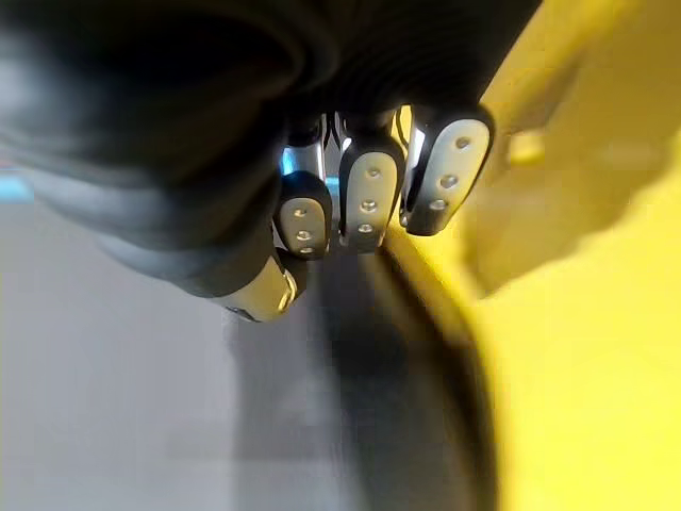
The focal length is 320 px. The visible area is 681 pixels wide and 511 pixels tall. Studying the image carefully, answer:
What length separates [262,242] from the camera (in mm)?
74

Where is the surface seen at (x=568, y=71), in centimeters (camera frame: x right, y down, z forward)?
(8.1, -6.7, 10.9)

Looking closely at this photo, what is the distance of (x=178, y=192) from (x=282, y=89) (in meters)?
0.025

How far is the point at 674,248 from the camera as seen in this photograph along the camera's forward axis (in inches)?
3.23

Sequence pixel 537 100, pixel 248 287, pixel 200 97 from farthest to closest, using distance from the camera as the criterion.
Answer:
pixel 537 100 → pixel 248 287 → pixel 200 97

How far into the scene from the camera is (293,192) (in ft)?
0.267

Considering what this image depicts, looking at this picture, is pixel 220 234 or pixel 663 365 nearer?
pixel 220 234

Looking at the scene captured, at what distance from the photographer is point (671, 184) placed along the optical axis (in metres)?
0.083

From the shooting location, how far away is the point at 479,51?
6.2 cm

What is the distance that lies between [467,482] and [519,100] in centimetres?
13.3

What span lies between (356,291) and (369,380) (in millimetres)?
46

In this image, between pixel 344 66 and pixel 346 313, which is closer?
pixel 344 66

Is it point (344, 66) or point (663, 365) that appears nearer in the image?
point (344, 66)

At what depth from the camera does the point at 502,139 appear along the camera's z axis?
0.438ft

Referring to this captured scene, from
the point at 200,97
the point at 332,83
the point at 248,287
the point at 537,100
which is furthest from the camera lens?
the point at 537,100

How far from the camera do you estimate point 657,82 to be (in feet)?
0.281

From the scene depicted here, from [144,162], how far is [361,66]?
42 mm

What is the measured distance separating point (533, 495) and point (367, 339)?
0.215 ft

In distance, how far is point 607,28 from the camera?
0.315 ft

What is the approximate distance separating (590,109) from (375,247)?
0.082 metres

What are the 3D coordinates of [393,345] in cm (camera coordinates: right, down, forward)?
(2.0, 2.6, 10.5)

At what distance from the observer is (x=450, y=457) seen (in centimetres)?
8.5

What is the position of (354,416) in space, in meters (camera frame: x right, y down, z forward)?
(0.007, 0.046, 0.098)
